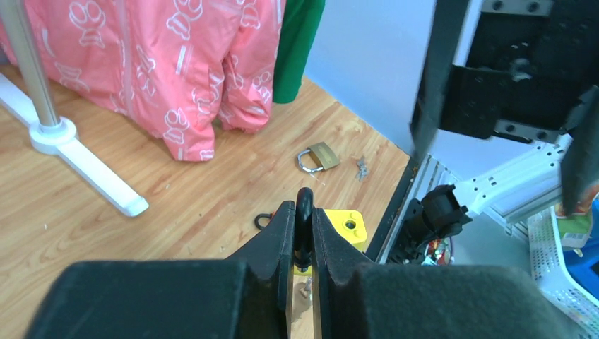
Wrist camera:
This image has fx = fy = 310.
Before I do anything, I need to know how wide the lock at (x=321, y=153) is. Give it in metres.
0.059 m
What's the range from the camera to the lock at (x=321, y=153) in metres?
0.685 m
